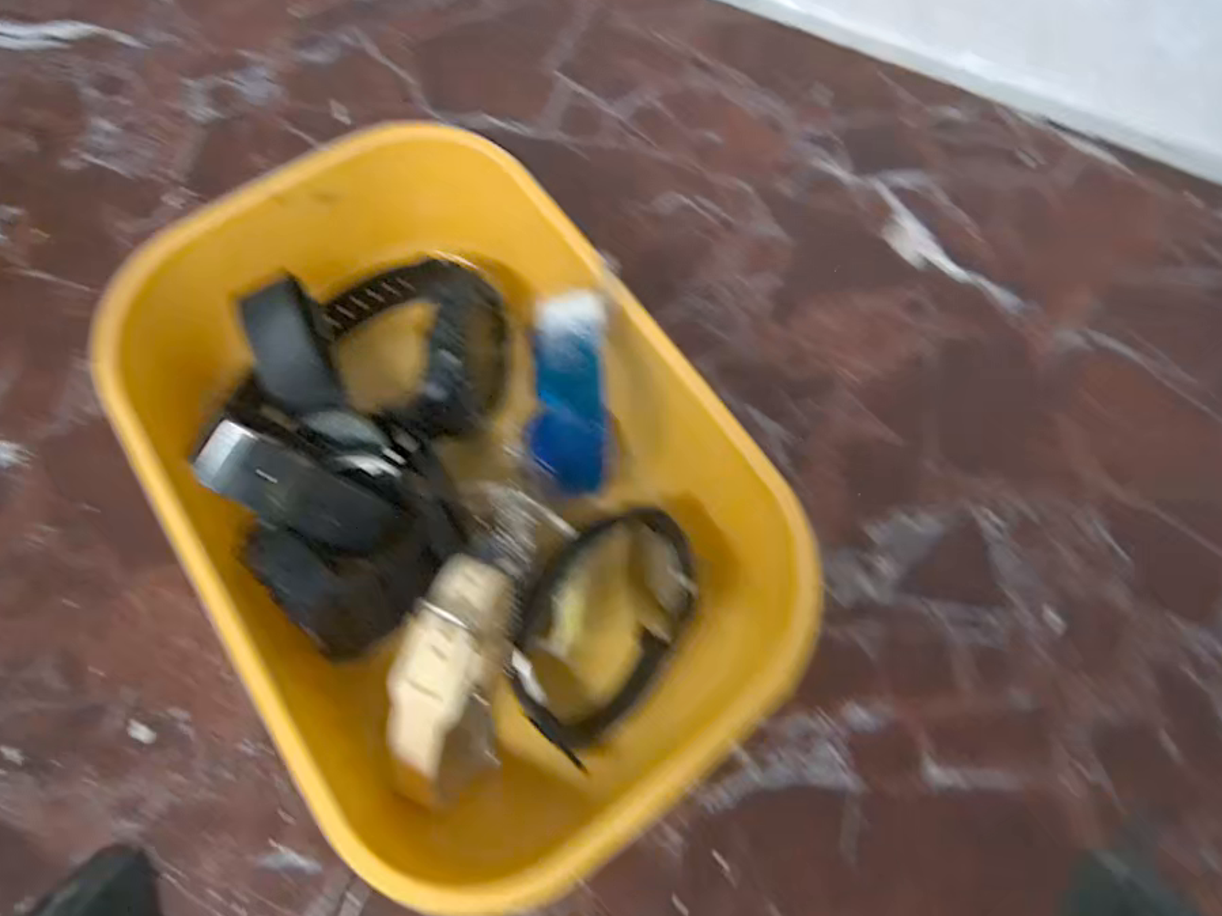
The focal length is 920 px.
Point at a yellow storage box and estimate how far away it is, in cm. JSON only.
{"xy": [393, 196], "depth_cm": 37.9}
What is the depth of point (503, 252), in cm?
38.9
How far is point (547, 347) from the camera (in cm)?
30.7
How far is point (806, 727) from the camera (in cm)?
32.6
